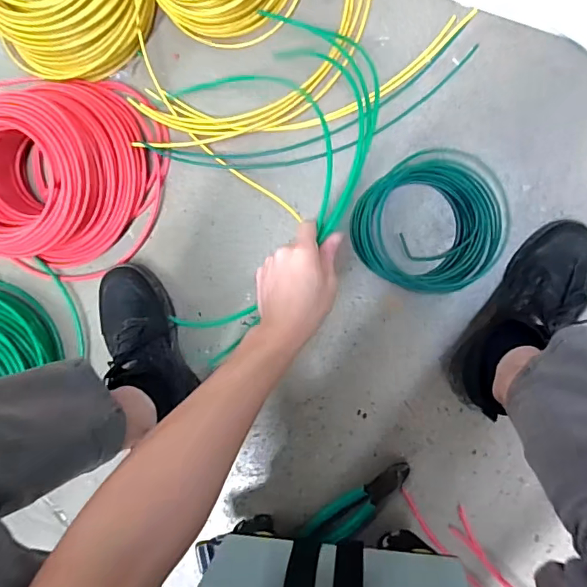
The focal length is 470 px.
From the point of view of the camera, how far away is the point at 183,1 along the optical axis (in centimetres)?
59.7

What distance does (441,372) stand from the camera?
2.198ft

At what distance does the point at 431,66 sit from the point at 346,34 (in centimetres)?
13.2

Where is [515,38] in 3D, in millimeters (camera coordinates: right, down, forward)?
(306, -350, 599)

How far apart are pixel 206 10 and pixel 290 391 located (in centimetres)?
54.5

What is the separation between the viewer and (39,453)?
16.62 inches

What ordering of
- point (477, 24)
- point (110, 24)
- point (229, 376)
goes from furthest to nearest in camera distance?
point (110, 24), point (477, 24), point (229, 376)

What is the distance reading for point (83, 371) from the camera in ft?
1.836

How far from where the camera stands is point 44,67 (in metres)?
0.708

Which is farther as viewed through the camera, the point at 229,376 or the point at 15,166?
the point at 15,166

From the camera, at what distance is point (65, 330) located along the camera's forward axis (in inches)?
30.23

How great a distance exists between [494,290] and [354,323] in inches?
7.94

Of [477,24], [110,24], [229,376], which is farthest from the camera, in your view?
[110,24]

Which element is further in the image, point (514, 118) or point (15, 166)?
point (15, 166)

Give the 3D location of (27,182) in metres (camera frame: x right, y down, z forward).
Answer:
(-0.417, -0.178, 0.764)

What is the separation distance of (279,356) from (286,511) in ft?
1.291

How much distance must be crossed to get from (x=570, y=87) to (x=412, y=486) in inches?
23.50

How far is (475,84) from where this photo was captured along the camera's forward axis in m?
0.623

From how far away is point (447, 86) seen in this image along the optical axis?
63.0cm

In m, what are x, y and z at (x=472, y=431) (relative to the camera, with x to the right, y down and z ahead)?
(0.250, 0.190, 0.664)

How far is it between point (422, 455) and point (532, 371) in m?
0.295

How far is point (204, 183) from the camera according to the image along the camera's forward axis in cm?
70.9

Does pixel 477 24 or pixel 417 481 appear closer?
pixel 477 24
